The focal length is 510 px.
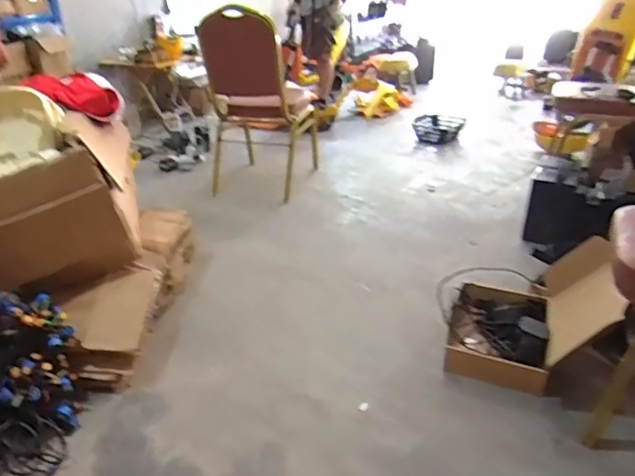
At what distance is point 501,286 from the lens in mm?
1706

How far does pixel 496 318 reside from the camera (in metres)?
1.58

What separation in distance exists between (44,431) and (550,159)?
1.89m

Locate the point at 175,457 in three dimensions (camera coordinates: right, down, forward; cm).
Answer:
(-34.1, 52.4, 120.0)

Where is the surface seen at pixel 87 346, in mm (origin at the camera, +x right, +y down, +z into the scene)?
(-622, 295, 1327)

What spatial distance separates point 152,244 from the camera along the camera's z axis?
63.41 inches

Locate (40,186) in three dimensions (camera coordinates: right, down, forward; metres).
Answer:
(-0.721, -0.135, 1.261)

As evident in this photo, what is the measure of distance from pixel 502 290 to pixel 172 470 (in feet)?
3.68

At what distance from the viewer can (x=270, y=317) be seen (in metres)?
1.76

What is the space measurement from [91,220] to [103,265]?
0.506 ft

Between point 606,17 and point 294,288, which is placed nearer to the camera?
point 294,288

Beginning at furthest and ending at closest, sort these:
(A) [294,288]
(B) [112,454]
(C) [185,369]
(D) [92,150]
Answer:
1. (A) [294,288]
2. (C) [185,369]
3. (D) [92,150]
4. (B) [112,454]

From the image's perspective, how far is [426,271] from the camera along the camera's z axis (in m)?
1.99

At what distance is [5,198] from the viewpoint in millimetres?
1231

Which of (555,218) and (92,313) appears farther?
(555,218)

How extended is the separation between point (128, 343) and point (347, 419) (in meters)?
0.61

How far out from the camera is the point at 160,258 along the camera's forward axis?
163.3 centimetres

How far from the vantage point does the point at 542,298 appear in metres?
1.63

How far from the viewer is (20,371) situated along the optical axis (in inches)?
45.16

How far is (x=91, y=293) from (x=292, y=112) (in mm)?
1350

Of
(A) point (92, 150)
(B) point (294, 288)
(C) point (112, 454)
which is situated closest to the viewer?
(C) point (112, 454)

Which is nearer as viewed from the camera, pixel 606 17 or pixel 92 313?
pixel 92 313

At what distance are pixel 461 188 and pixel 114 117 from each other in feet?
5.25
